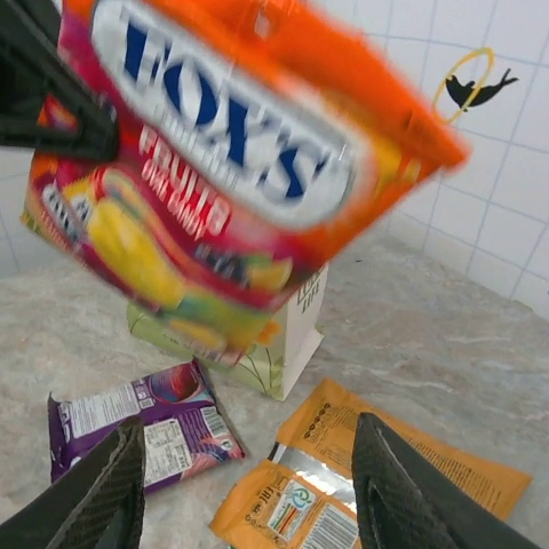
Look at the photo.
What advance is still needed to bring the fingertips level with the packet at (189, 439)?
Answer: 0.221 m
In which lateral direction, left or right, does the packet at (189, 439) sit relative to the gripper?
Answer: left
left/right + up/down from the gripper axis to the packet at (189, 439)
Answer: left 0.051 m, down 0.231 m
